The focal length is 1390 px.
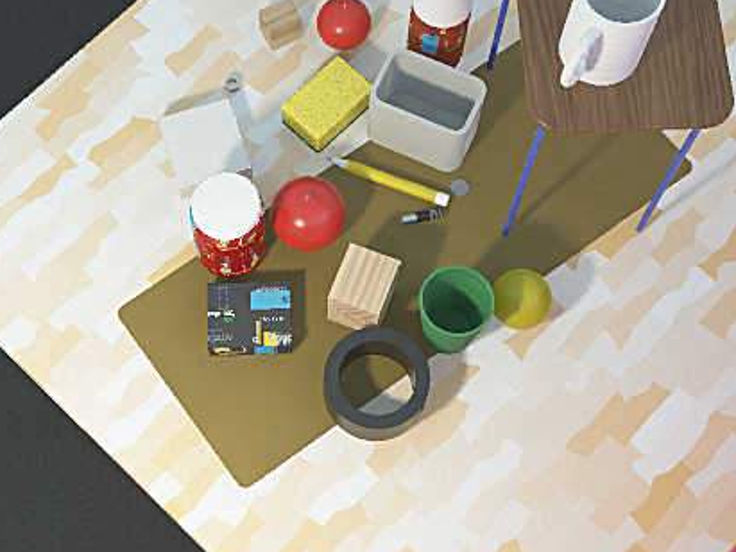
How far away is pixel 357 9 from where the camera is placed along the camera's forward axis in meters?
1.509

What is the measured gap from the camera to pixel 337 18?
1.504 m

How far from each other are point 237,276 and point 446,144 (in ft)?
0.843

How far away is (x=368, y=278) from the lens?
1.383 meters

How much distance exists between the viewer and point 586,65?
1.193 meters

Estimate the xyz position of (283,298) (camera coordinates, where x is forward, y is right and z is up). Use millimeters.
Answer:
(1413, -86, -23)

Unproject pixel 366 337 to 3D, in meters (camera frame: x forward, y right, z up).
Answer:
(1.382, -0.002, -0.061)

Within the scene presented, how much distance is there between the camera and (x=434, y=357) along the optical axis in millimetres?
1429

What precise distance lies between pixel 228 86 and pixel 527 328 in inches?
16.61

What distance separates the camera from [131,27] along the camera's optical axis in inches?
61.13

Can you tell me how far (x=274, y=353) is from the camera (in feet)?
4.660

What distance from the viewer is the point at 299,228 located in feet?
4.610

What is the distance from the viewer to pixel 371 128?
1487 millimetres

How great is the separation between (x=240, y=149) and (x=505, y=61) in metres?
0.316

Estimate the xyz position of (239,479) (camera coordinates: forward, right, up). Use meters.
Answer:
(1.375, -0.128, -0.202)

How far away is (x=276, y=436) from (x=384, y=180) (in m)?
0.299
